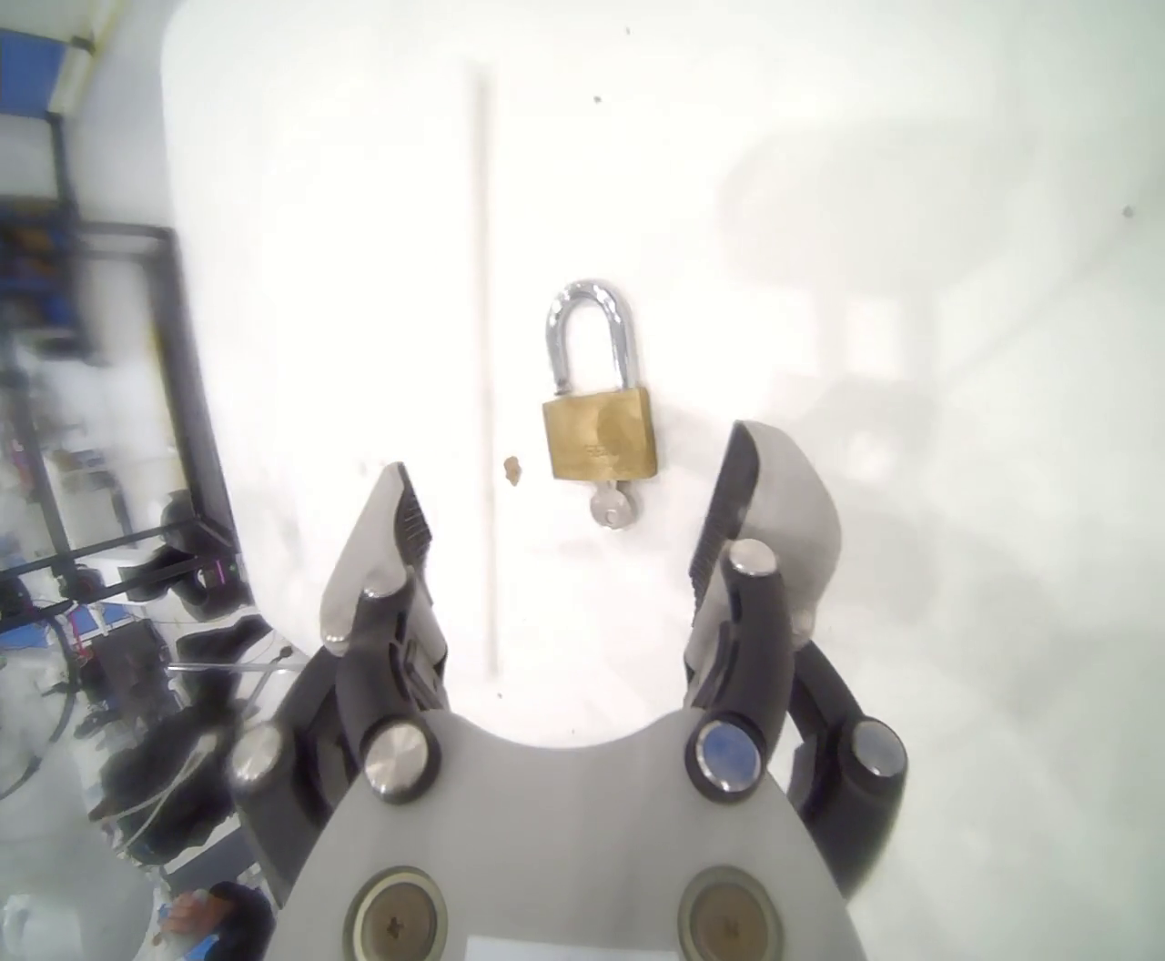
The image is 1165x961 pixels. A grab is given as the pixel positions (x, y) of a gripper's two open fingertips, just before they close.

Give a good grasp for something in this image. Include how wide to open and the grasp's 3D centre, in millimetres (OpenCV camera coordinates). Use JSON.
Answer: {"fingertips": [[526, 414], [694, 475]], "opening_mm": 79, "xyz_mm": [11, -9, 176]}

